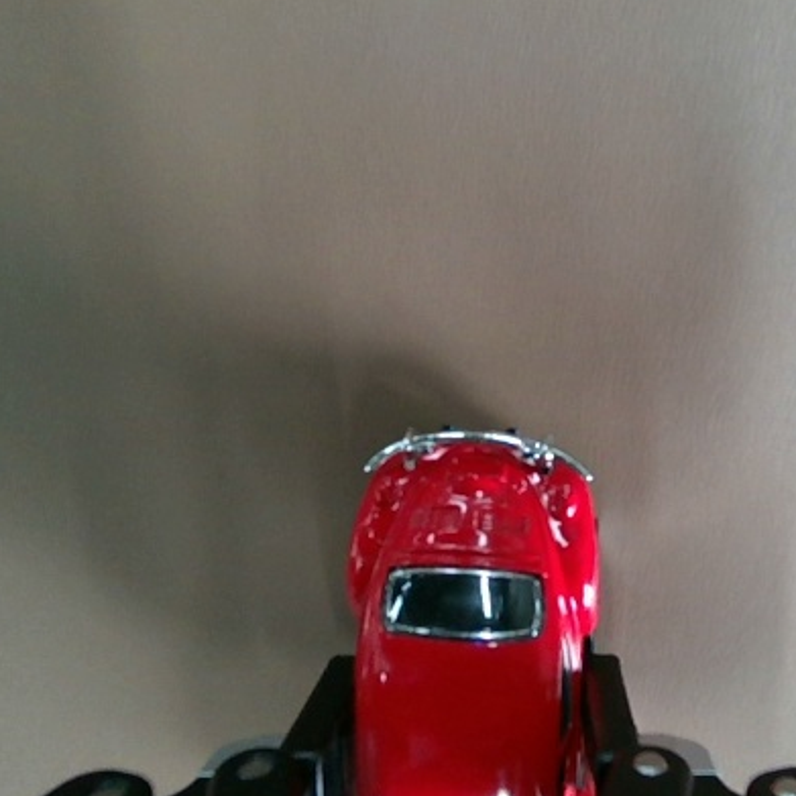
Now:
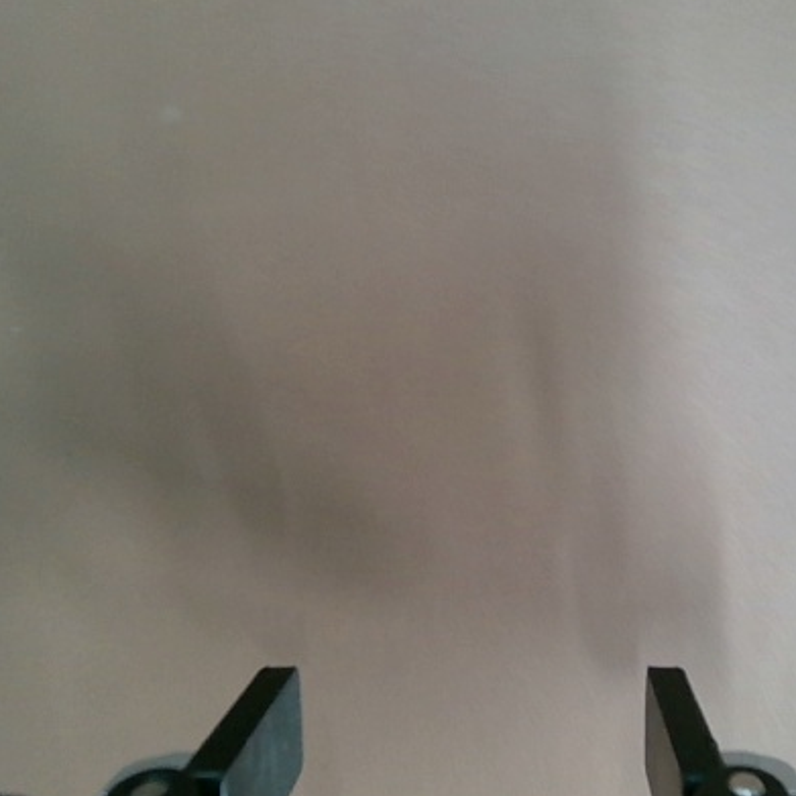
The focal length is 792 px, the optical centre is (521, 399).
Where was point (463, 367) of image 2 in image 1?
out of view
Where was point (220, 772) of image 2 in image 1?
on the gripper
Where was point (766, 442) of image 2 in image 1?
out of view
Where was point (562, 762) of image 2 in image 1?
out of view
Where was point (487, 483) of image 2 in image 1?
out of view
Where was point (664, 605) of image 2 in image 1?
out of view
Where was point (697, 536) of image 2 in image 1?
out of view
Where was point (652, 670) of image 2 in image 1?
on the gripper
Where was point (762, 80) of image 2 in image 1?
out of view
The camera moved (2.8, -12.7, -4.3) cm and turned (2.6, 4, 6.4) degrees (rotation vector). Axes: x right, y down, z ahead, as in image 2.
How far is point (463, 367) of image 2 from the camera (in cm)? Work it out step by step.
Same point in image 1: out of view, so can't triangulate
Estimated depth ≈ 15.3 cm
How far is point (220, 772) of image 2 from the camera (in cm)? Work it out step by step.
Same point in image 1: it moves with the camera, so can't triangulate
Estimated depth ≈ 11.8 cm
